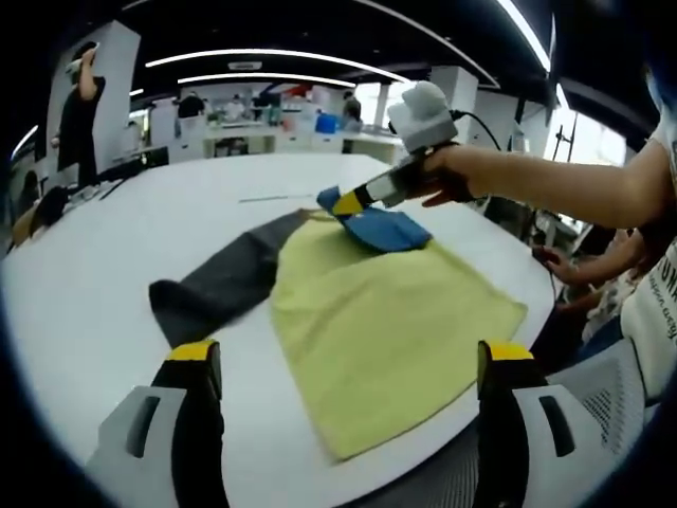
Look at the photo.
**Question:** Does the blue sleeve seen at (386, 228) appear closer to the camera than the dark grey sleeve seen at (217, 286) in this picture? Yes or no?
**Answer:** No

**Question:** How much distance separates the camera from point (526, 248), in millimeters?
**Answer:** 532 mm

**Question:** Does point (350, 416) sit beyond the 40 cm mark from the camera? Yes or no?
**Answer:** No

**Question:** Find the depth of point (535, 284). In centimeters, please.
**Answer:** 36.9 cm

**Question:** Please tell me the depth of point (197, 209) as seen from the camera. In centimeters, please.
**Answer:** 43.2 cm

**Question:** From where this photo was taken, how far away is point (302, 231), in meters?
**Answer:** 0.401 m

